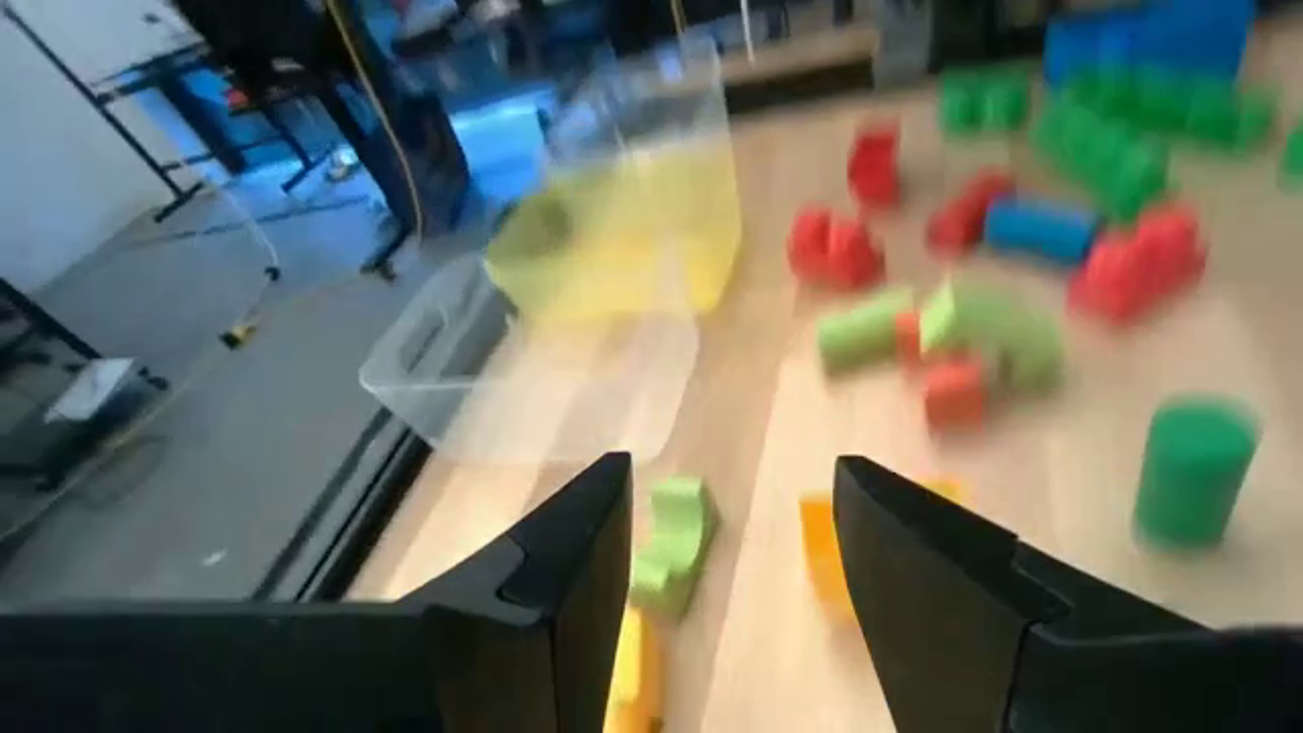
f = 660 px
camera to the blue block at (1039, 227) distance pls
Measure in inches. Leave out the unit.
15.2

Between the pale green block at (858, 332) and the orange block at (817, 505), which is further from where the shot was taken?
pale green block

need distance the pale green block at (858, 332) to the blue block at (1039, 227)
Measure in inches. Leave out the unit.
5.0

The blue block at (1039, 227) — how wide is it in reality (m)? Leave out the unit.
0.032

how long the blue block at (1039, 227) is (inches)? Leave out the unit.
2.4

